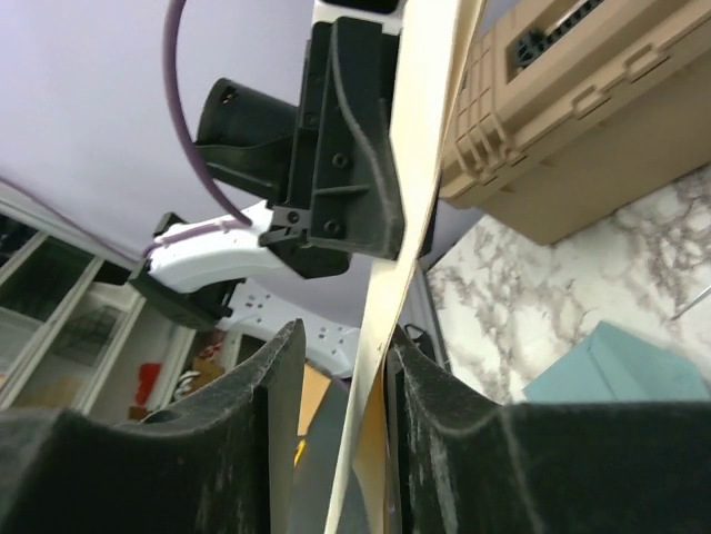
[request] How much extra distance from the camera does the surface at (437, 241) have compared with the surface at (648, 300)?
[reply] about 41.7 cm
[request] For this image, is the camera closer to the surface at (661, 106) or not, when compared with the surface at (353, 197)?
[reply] no
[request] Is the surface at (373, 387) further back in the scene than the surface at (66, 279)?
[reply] no
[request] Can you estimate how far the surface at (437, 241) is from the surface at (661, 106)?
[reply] about 49.4 cm
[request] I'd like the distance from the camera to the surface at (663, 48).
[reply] about 34.6 cm
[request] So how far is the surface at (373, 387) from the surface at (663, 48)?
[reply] about 38.7 cm
